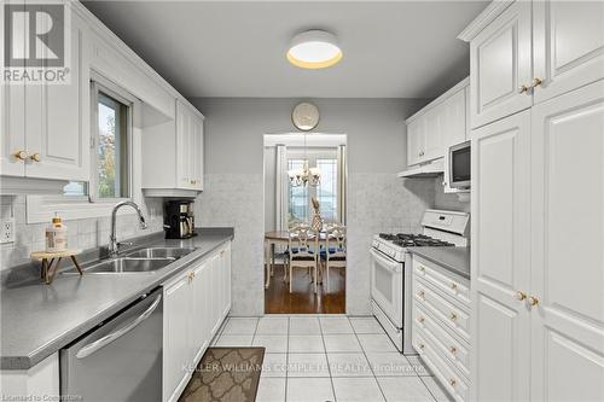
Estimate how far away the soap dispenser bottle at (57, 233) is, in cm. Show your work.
Edges: (56, 214), (56, 251)
Actual span ~ 17.9 cm
Span in pixels = 251 - 214 = 37 px
Focal length ~ 320 px
Depth = focal length * actual span / span in pixels = 320 * 17.9 / 37 = 154.8 cm
